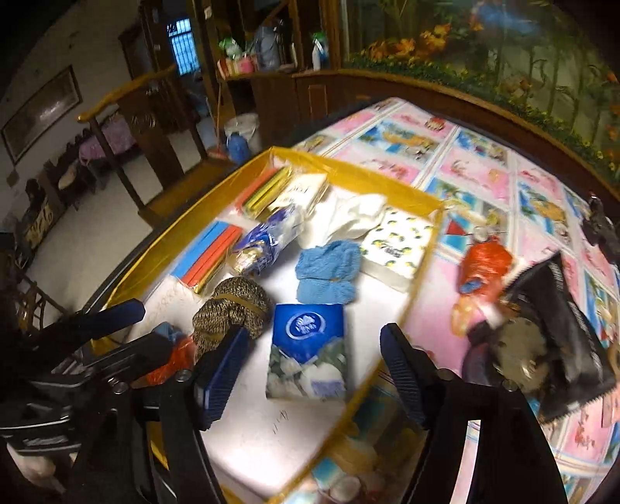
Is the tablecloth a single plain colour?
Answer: No, the tablecloth has a colourful pattern of pictures.
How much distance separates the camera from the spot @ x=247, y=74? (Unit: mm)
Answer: 1136 millimeters
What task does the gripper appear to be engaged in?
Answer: Picking or sorting small household items
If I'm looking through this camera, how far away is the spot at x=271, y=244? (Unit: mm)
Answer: 184 millimeters
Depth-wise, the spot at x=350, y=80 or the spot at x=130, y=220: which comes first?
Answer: the spot at x=350, y=80
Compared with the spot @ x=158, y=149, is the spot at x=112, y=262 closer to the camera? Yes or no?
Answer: no
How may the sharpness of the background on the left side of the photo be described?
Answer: Somewhat blurry and dim
